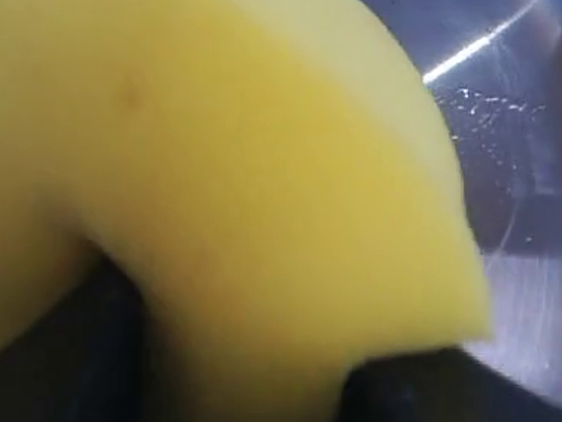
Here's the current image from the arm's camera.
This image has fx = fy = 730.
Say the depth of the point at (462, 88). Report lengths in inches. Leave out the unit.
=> 7.5
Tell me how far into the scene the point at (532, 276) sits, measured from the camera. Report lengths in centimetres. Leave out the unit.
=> 18.2
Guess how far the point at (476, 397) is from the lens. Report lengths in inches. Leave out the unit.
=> 3.2
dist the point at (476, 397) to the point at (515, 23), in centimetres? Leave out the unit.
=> 13.3
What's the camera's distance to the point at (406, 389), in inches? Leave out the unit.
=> 3.2
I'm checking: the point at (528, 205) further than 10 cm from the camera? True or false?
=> true
